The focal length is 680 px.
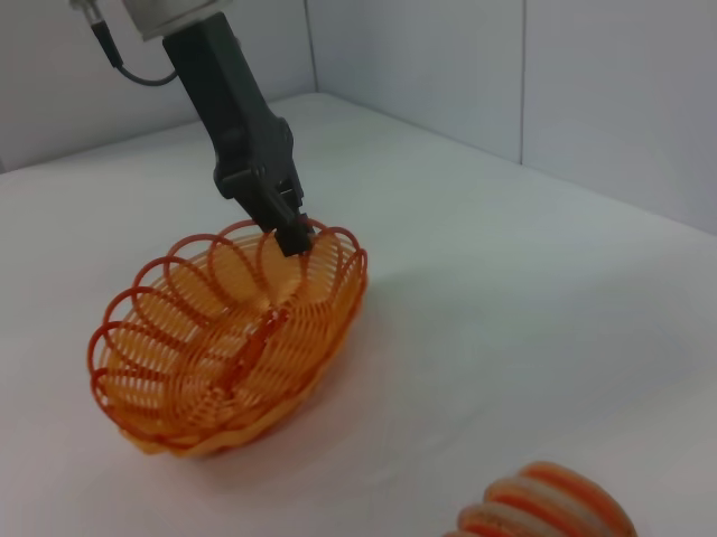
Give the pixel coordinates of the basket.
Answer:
[225,348]

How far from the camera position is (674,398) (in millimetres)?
328

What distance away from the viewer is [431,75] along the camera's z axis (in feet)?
2.304

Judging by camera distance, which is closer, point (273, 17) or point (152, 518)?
point (152, 518)

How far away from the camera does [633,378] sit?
13.52 inches

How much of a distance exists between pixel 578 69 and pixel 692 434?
0.324 m

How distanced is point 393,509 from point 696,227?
1.014 ft

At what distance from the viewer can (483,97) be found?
2.112 feet

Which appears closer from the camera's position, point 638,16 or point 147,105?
point 638,16

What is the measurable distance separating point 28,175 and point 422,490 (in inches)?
24.03

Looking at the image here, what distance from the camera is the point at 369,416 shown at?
341mm

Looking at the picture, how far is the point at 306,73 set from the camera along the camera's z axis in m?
0.899

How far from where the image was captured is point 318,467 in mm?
316

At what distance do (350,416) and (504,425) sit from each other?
7.6 cm

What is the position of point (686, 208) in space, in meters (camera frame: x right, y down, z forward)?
(0.229, -0.044, 0.490)

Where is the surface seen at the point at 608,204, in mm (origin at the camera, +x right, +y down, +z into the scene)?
(182, -50, 511)

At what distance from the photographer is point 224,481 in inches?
12.42

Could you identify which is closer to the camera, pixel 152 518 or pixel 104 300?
pixel 152 518
